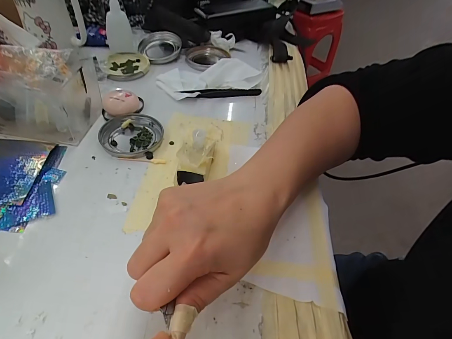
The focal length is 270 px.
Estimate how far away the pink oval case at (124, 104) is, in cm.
36.7
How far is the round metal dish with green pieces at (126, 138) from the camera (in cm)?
34.2
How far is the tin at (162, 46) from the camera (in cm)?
48.3
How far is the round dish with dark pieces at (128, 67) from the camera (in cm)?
45.0
